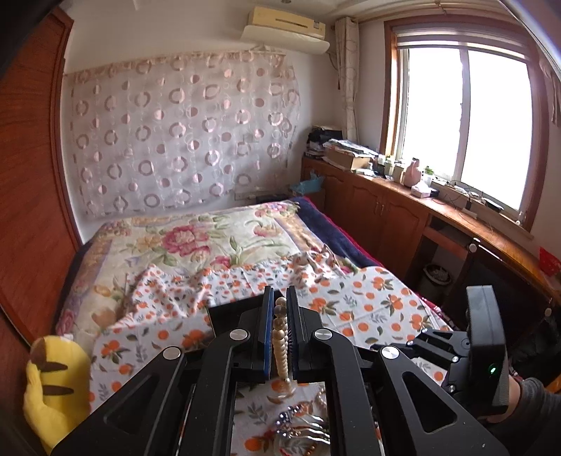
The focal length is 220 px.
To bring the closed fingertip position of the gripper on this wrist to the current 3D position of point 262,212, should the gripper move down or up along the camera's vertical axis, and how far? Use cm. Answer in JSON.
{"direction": "up", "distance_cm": 20.4}

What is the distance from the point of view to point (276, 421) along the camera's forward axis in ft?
0.687

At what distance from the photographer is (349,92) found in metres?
1.699

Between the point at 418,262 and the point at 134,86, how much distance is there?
2.714 metres

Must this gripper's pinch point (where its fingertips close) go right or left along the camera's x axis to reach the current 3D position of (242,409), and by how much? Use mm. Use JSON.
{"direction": "left", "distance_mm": 50}

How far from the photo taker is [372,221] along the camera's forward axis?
155.8 centimetres

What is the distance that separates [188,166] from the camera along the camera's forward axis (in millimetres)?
1794

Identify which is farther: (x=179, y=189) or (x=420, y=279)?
(x=179, y=189)

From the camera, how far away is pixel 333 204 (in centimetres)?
194.4

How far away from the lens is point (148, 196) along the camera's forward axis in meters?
1.734

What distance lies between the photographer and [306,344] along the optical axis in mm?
70

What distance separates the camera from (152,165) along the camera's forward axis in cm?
162.5

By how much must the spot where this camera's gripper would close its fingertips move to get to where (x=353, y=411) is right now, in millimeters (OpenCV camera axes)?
(18, 7, -93)

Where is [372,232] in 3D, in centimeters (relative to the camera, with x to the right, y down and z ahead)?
(72.1, -5.2, 156.8)

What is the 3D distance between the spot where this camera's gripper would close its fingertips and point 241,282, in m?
0.723

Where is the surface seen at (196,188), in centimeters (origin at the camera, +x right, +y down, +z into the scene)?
(-80.5, -48.4, 193.5)

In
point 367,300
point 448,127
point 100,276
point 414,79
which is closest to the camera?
point 367,300

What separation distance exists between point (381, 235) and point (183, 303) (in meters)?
1.394

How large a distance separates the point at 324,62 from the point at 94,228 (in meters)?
2.986

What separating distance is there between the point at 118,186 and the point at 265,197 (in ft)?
4.909

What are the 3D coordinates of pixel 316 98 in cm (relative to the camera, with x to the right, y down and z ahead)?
(38.8, -151.2, 194.1)

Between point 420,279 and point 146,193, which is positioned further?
point 146,193

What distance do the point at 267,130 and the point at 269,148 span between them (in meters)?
0.184

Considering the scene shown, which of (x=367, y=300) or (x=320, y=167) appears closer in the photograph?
(x=367, y=300)

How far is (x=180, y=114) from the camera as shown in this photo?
152.0 cm

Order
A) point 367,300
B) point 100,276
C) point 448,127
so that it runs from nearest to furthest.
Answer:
point 367,300 < point 100,276 < point 448,127

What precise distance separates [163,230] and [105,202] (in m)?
1.095
